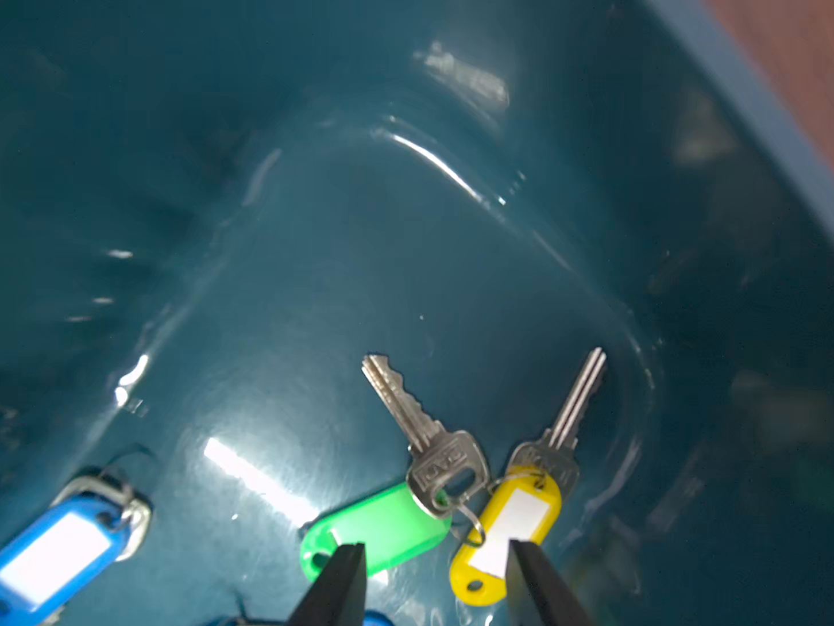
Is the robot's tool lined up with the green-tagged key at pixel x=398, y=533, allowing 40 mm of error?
yep
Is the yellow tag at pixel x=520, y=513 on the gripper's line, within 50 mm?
yep
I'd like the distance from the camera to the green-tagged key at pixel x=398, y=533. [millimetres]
125 mm
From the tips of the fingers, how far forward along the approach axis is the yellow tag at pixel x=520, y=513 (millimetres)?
29 mm
